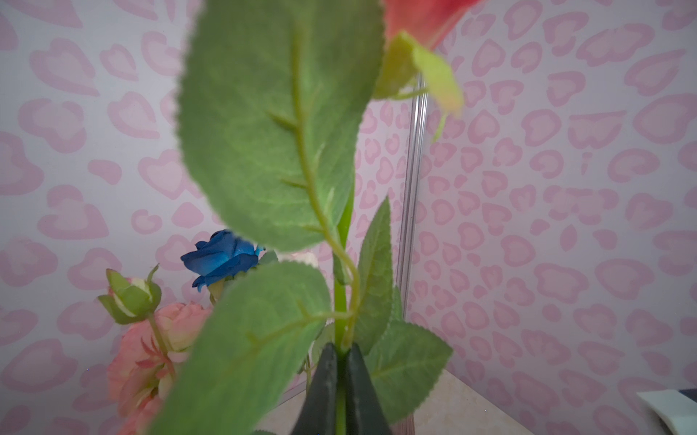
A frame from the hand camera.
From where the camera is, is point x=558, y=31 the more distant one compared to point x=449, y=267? Nope.
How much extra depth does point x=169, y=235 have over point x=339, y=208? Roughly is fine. Approx. 33 centimetres.
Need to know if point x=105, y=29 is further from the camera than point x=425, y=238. Nope.
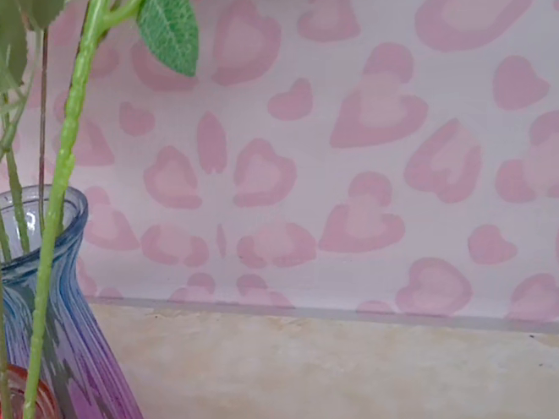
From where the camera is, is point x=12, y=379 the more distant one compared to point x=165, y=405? Nope.
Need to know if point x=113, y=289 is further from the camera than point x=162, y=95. Yep.
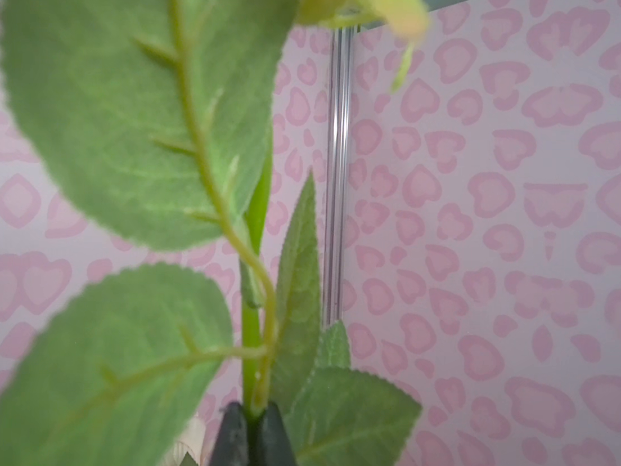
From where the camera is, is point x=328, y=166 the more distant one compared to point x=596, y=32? Yep.
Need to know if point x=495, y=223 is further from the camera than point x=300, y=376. Yep.
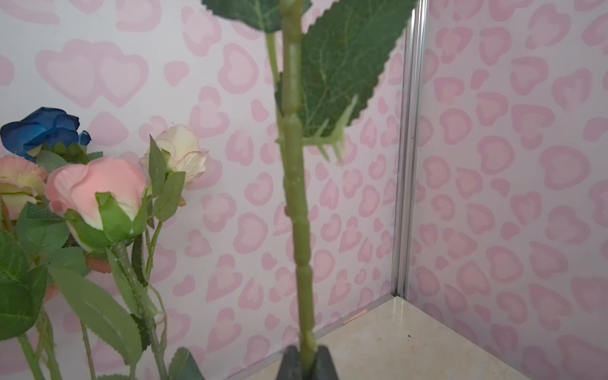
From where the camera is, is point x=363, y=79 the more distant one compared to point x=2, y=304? Nope.
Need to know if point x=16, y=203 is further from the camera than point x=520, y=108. Nope.
